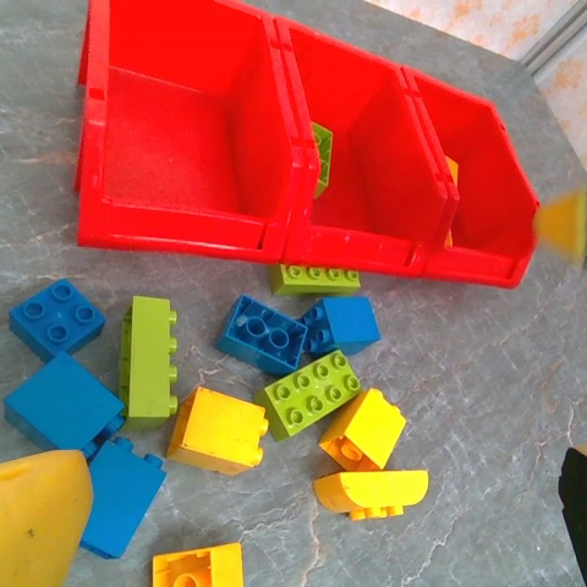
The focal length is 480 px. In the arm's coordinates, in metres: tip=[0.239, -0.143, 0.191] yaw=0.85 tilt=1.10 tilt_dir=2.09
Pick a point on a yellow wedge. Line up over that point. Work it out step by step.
Yellow wedge: at (372, 492)
Spot straight below the gripper: (140, 534)
Offset right in the image ~ 0.121 m
Offset up in the image ~ 0.027 m
Image right, in the arm's axes = (cos(yaw), sin(yaw)) = (cos(0.85), sin(0.85)) = (0.660, 0.751)
Image up, in the arm's axes = (-sin(yaw), cos(yaw)) = (-0.751, 0.660)
Move = offset right * image right + offset up * image up = 0.121 * (0.660, 0.751) + 0.027 * (-0.751, 0.660) = (0.060, 0.109) m
New position = tip + move = (0.239, -0.143) + (0.060, 0.109) = (0.299, -0.034) m
Length of the move = sqrt(0.060**2 + 0.109**2) = 0.124 m
Lined up to begin with (within 0.02 m)? 0.124 >= 0.02, so no
